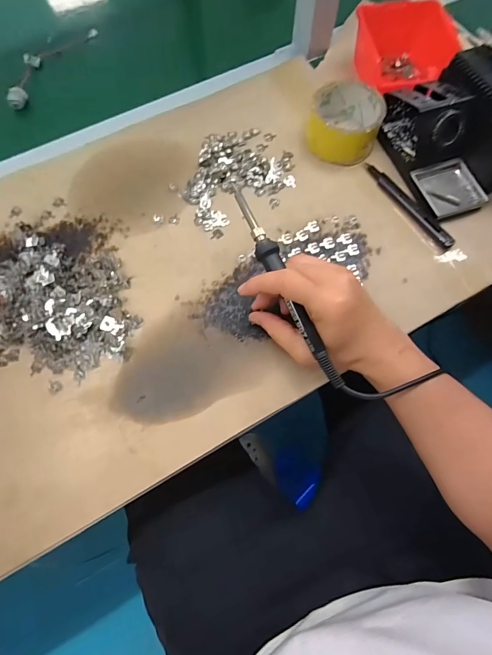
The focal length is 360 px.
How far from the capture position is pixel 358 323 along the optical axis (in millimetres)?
300

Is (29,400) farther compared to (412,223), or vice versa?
(412,223)

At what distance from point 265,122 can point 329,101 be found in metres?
0.084

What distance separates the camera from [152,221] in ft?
1.370

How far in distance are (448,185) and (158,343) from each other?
1.285ft

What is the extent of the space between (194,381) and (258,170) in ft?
0.879

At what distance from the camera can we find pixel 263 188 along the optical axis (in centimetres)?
43.3

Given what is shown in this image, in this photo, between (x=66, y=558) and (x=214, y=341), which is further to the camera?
(x=66, y=558)

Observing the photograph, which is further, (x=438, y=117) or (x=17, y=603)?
(x=17, y=603)

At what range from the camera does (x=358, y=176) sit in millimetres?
437

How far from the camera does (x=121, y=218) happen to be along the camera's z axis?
0.419 m

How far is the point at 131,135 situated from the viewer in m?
0.458

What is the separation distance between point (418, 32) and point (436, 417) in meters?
0.511

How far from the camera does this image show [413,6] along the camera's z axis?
46.3cm

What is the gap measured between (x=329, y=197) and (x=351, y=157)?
0.194ft

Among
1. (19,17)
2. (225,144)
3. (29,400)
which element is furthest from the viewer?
(19,17)

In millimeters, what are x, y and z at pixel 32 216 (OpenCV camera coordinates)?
(-251, -130, 417)

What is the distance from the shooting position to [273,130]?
46.5 centimetres

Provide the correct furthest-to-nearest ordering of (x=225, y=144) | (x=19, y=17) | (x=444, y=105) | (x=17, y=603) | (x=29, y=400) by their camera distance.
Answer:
(x=19, y=17) > (x=17, y=603) > (x=225, y=144) > (x=444, y=105) > (x=29, y=400)

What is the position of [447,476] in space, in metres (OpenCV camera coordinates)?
(0.197, 0.146, 0.349)

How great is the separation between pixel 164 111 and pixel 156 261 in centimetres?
22.4

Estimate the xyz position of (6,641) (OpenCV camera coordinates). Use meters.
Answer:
(-0.338, 0.445, 0.503)

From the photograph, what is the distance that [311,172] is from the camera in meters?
0.440
